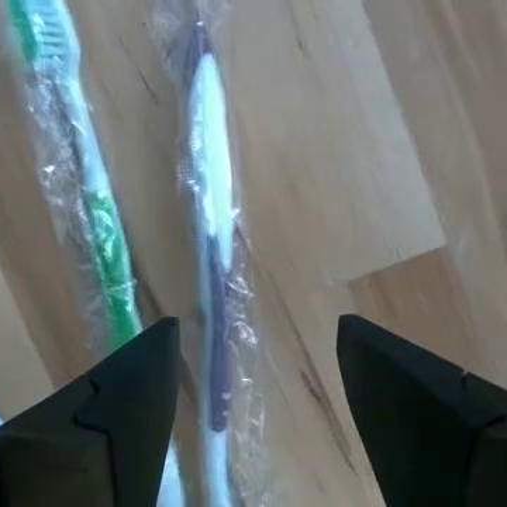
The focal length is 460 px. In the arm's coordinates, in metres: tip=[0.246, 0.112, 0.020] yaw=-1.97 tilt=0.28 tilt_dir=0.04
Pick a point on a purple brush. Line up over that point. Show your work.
Purple brush: pixel (209, 182)
Spot straight below the gripper: (270, 304)
Error right in the picture ~ -0.017 m
Error up in the picture ~ 0.036 m
Picture right, in the arm's axes = (cos(yaw), sin(yaw)) = (cos(-1.97), sin(-1.97)) = (-0.389, -0.921)
Picture up, in the arm's axes = (-sin(yaw), cos(yaw)) = (0.921, -0.389)
Move = error right * picture right + error up * picture up = -0.017 * (-0.389, -0.921) + 0.036 * (0.921, -0.389) = (0.040, 0.002) m
Goal = tip + move = (0.246, 0.112) + (0.040, 0.002) = (0.286, 0.114) m
Distance to move = sqrt(0.040**2 + 0.002**2) = 0.040 m
Lined up already (within 0.02 m)? 0.040 >= 0.02, so no
